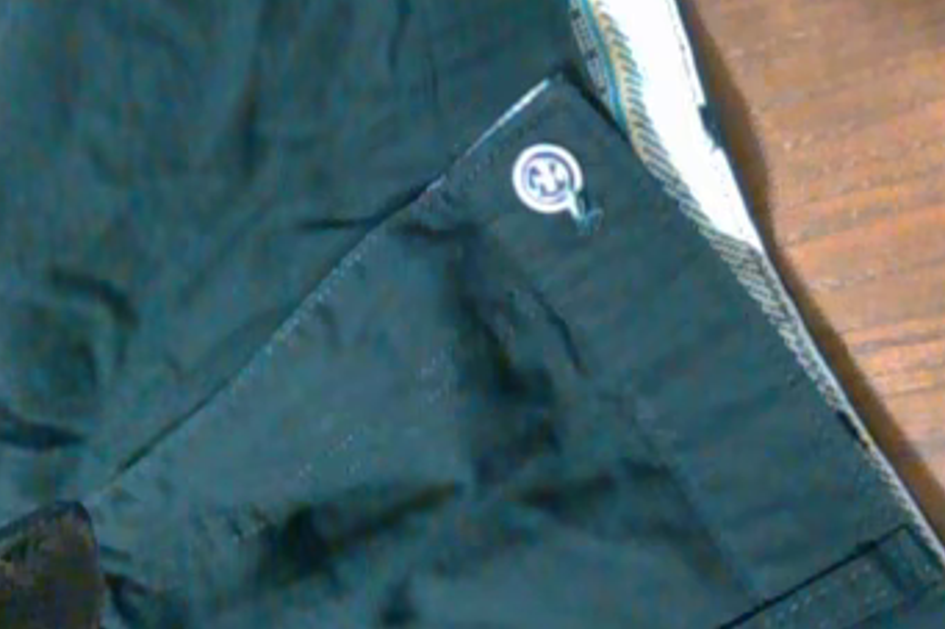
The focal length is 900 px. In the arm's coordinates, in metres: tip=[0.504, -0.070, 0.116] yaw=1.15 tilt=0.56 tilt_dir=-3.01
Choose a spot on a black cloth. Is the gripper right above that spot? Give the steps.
Black cloth: at (115, 56)
Spot straight below the gripper: (699, 415)
Gap right in the image ≈ -0.175 m
Gap up in the image ≈ 0.098 m
Image right, in the arm's axes = (cos(yaw), sin(yaw)) = (cos(1.15), sin(1.15)) = (0.408, 0.913)
Image up, in the arm's axes = (-sin(yaw), cos(yaw)) = (-0.913, 0.408)
Move = gap right * image right + gap up * image up = -0.175 * (0.408, 0.913) + 0.098 * (-0.913, 0.408) = (-0.161, -0.120) m
Target = tip + move = (0.504, -0.070) + (-0.161, -0.120) = (0.343, -0.190) m
Distance to move = sqrt((-0.161)^2 + (-0.120)^2) = 0.201 m
Lined up (within 0.02 m)? 0.201 >= 0.02, so no
